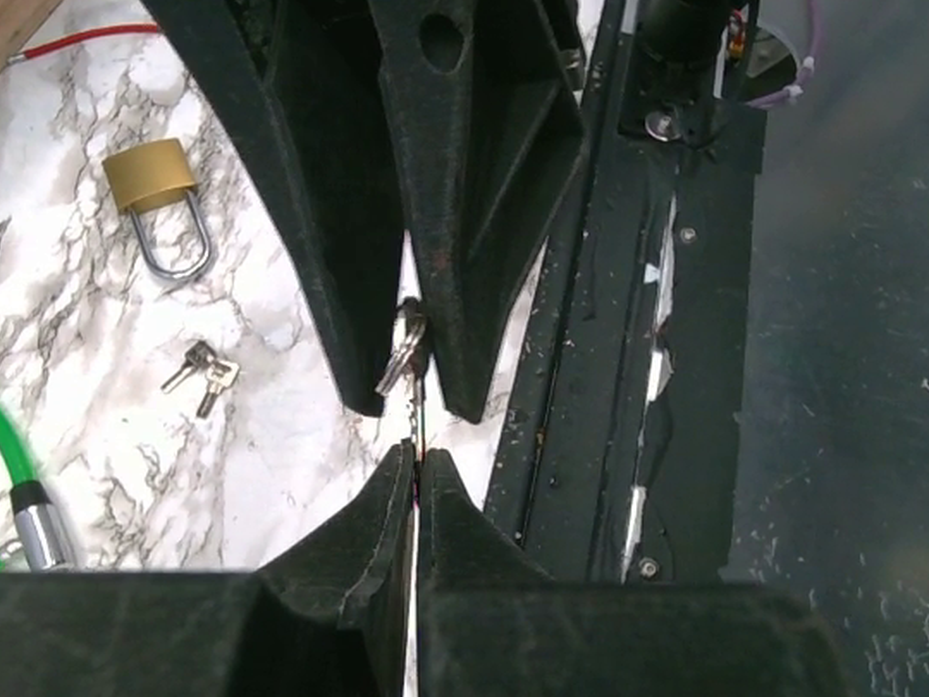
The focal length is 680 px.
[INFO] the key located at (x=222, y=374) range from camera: 0.44 meters
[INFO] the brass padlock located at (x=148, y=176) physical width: 0.05 meters
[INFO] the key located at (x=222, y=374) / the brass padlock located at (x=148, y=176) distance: 0.16 meters
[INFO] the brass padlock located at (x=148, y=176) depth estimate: 0.47 meters
